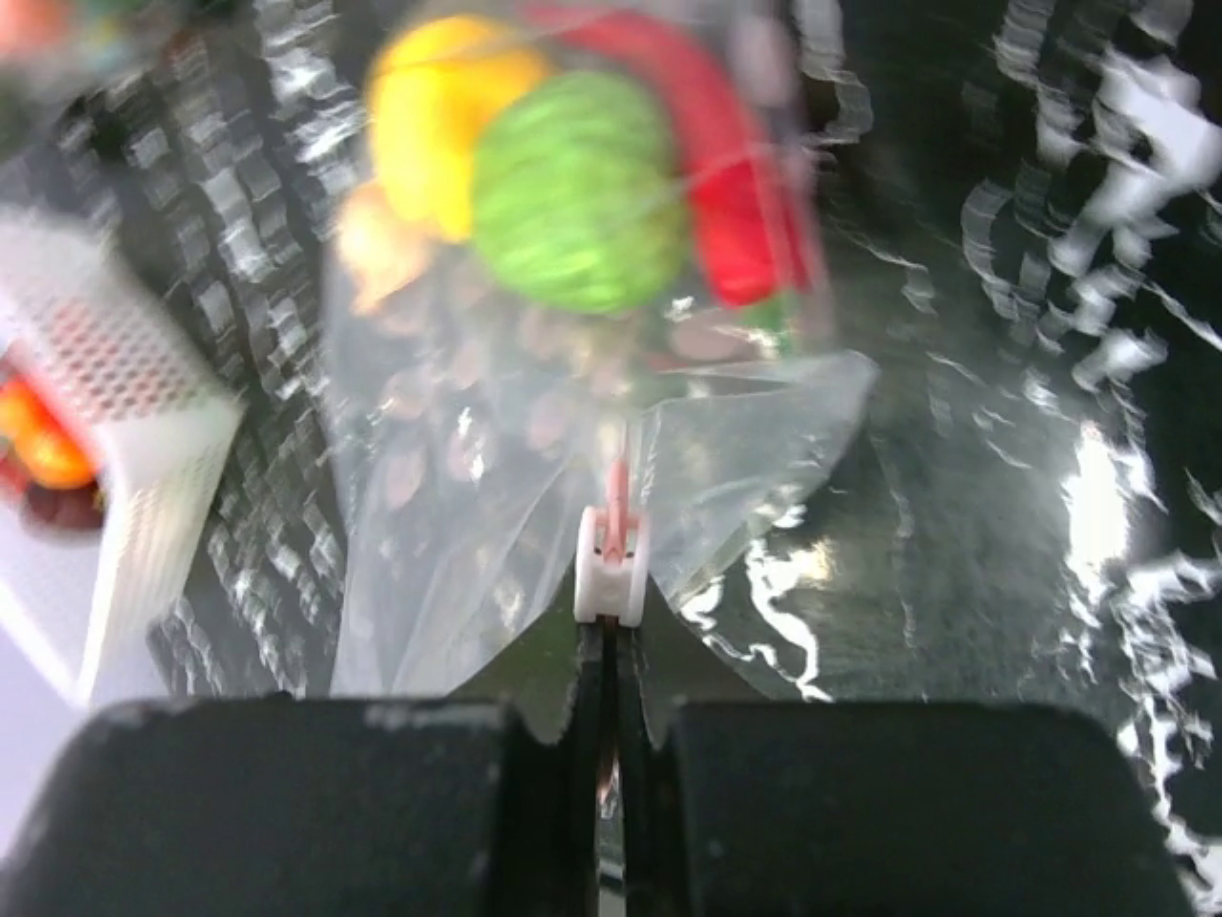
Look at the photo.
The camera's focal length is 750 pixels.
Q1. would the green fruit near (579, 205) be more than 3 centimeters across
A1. Yes.

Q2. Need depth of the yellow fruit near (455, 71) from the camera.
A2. About 25.0 centimeters.

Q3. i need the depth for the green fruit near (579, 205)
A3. About 24.1 centimeters.

